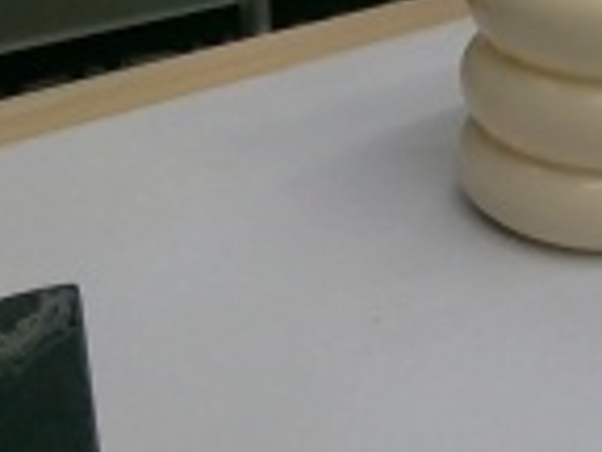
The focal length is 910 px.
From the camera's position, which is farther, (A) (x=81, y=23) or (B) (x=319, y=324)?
(A) (x=81, y=23)

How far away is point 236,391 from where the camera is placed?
26.5 cm

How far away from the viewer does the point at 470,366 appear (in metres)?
0.270

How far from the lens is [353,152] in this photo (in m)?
0.397

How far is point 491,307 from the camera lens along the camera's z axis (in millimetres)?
296

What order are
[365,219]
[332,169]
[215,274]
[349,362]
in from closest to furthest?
[349,362]
[215,274]
[365,219]
[332,169]

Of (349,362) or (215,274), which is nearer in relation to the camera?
(349,362)

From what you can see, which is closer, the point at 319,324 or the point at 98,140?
the point at 319,324

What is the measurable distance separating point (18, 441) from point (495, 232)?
0.906 feet

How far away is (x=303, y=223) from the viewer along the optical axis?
0.346 meters

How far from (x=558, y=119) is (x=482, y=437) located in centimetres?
11.2

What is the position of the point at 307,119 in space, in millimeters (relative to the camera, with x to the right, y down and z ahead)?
(5, -49, 429)

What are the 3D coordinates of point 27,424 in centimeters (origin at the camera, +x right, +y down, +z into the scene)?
(-2.2, 1.6, 7.9)

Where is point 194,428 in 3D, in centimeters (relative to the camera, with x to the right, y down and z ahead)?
(-2.8, 5.5, 25.2)

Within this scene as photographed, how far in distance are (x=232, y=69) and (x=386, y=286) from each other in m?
0.270

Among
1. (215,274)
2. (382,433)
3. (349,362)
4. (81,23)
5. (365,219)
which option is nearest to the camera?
(382,433)

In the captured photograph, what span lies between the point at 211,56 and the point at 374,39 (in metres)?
0.104

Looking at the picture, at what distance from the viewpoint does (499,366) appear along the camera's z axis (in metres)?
0.269

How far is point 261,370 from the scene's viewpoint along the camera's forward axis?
27.3 cm

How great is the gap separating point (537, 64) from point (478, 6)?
3.0 cm

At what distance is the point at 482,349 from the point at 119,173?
0.178 m

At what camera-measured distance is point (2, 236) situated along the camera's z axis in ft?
1.127

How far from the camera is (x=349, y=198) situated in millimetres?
363
